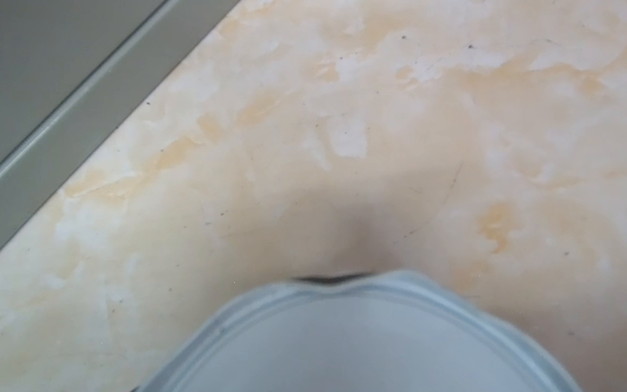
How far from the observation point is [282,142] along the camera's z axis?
0.129m

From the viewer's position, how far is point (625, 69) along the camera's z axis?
0.124 meters

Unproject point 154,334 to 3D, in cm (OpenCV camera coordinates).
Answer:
(-4.9, 4.0, 11.7)

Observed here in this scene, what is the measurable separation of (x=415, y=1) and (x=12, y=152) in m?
0.146

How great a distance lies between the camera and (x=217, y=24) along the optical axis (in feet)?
0.474

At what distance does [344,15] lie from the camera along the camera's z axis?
0.140 metres

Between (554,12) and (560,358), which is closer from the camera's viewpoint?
(560,358)

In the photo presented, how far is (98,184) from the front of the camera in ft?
0.432

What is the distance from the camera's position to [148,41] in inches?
5.00

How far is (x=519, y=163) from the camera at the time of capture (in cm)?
11.9

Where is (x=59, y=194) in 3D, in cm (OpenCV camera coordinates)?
(-8.9, -0.1, 13.2)

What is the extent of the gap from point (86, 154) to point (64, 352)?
0.062m

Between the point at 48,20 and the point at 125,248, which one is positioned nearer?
the point at 48,20

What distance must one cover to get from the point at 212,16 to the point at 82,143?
64 millimetres

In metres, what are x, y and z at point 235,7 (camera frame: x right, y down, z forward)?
(-0.031, -0.070, 0.146)

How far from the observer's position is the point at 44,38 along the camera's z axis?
4.03 inches

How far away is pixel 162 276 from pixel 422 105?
4.06 inches

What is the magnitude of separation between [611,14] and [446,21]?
0.060 meters

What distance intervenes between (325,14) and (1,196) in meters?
0.124

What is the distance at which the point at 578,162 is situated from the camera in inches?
4.62
